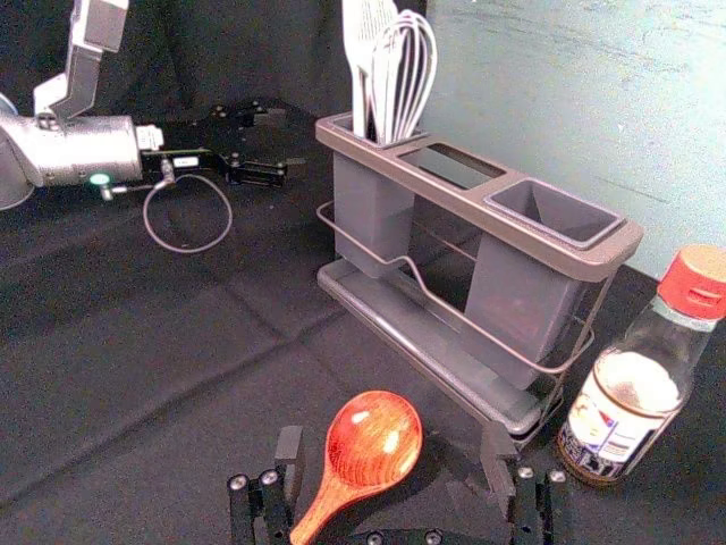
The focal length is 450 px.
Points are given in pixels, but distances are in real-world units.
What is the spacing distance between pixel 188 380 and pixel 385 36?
29.2 centimetres

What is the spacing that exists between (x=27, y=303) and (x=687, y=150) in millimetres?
855

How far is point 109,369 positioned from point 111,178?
0.166 metres

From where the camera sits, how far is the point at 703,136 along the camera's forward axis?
63.1cm

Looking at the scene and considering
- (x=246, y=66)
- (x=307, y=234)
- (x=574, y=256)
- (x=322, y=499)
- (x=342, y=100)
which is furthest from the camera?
(x=342, y=100)

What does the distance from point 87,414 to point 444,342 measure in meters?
0.282

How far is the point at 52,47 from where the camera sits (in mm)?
700

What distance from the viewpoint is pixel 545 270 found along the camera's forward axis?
0.247 meters

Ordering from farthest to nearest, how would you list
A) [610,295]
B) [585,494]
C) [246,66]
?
1. [246,66]
2. [610,295]
3. [585,494]

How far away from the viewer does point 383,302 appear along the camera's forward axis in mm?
416

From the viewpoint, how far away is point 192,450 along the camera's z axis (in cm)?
31.1

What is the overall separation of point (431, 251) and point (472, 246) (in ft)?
0.167

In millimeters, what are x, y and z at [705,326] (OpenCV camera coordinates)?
(164, 25, 211)

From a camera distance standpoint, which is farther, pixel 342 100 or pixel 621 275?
pixel 342 100

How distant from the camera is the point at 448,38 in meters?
0.872

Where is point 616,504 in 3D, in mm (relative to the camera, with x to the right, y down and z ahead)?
(164, 149, 286)

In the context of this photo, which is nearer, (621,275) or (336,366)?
(336,366)

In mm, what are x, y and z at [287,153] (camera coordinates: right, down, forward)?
(-115, -184, 688)

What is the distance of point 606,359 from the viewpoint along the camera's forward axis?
0.255 meters

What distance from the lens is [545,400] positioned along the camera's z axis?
0.320m

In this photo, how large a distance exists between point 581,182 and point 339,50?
52.8 centimetres

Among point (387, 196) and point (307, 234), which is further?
point (307, 234)

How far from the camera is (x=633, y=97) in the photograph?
0.676m
